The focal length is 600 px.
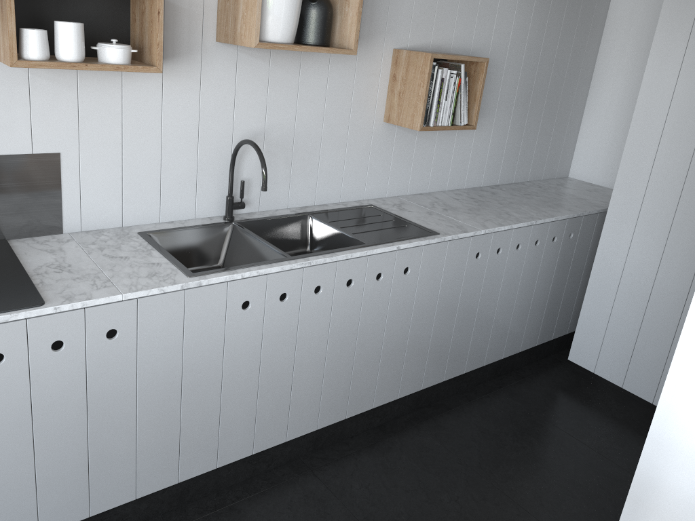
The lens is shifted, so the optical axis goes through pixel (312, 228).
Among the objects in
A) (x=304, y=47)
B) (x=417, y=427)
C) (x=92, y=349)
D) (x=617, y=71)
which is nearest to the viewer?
(x=92, y=349)

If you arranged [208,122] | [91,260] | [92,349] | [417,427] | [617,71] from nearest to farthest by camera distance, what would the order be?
[92,349] → [91,260] → [208,122] → [417,427] → [617,71]

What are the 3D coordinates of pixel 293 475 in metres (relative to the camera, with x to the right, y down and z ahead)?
(-0.07, 0.98, 2.37)

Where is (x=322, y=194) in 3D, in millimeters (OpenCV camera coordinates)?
(43, -161, 2835)

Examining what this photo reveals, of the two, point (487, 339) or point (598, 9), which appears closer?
point (487, 339)

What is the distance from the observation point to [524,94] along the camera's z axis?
3505 mm

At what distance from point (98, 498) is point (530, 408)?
206 cm

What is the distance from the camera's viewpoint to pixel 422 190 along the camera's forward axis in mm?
3247

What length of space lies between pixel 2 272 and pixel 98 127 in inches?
24.0

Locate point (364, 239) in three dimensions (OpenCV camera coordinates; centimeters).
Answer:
(21, 5, 243)

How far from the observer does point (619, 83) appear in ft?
12.2

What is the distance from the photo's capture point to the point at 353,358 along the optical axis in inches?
97.2

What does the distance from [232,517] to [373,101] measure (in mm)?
1870

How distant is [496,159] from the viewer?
354 cm

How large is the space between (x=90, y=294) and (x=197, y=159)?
0.83m

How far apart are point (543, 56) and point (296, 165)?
1784mm

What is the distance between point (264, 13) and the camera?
212 centimetres

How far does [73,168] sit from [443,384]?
196 centimetres

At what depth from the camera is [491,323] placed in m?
3.01

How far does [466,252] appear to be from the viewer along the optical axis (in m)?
2.69

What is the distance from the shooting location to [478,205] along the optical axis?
311cm

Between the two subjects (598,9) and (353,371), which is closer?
(353,371)

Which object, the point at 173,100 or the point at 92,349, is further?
the point at 173,100
